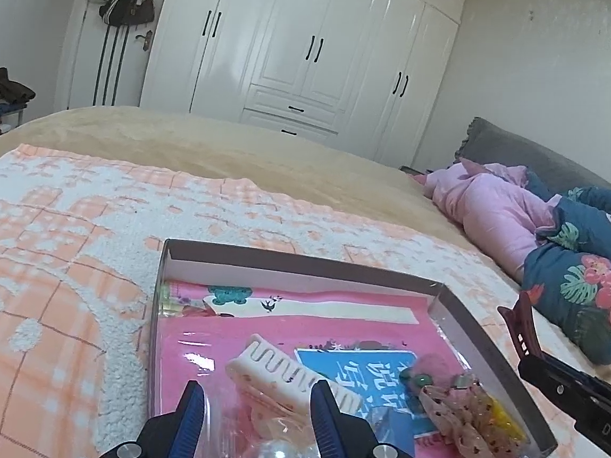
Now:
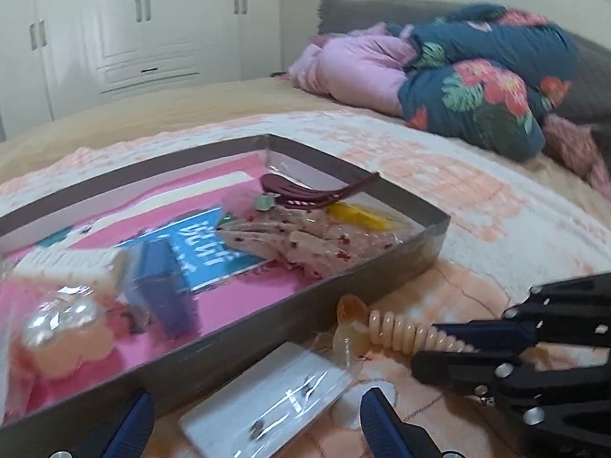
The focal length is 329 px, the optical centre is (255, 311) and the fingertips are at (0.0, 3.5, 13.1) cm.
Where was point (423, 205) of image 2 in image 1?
[542, 425]
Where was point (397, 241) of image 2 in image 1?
out of view
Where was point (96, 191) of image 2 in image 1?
[286, 267]
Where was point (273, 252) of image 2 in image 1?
[448, 430]
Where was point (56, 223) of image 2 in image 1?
[235, 277]
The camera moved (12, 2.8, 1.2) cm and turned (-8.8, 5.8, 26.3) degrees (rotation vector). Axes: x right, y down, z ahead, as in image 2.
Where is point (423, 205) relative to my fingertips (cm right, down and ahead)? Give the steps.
Same point in image 1: (542, 425)
Lens distortion: too large to triangulate
Depth by eye ≈ 20.6 cm
Right of the camera ≈ 12.1 cm
Down from the camera ≈ -7.7 cm
From the fingertips = (right, down, depth) - fingertips = (12.1, -7.7, 20.6) - (0.0, 3.5, 13.1) = (12.1, -11.2, 7.5) cm
Would the fingertips close on that exact spot? no
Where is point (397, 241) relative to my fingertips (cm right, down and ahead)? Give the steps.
Same point in image 1: out of view, so can't triangulate
Depth by eye ≈ 18.7 cm
Right of the camera ≈ 8.8 cm
Down from the camera ≈ -4.4 cm
From the fingertips = (right, down, depth) - fingertips = (8.8, -4.4, 18.7) - (0.0, 3.5, 13.1) = (8.8, -7.9, 5.6) cm
Would the fingertips close on that exact spot? no
